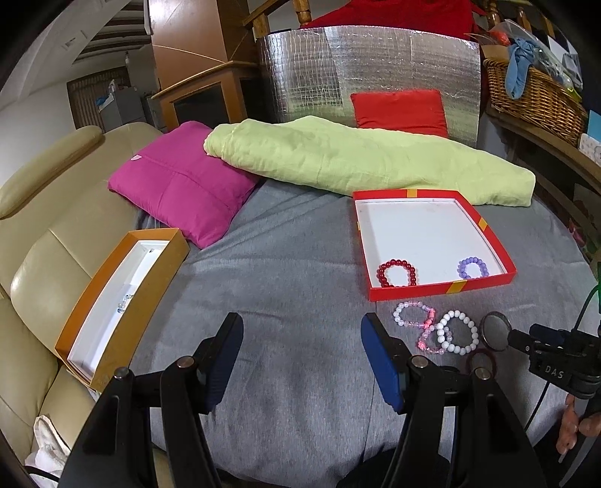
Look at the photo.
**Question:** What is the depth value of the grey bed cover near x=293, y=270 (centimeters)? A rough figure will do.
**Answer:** 37

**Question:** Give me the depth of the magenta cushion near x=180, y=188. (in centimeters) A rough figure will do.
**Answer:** 46

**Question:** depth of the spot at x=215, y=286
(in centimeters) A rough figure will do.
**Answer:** 38

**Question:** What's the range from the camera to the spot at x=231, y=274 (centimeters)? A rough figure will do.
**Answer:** 39

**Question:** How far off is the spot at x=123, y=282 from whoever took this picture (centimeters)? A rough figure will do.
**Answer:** 40

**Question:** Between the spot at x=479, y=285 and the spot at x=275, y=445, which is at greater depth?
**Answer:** spot at x=479, y=285

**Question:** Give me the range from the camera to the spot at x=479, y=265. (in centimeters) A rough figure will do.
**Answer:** 30

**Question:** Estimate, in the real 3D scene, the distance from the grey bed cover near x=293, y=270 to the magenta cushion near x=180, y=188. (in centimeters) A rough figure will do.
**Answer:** 33

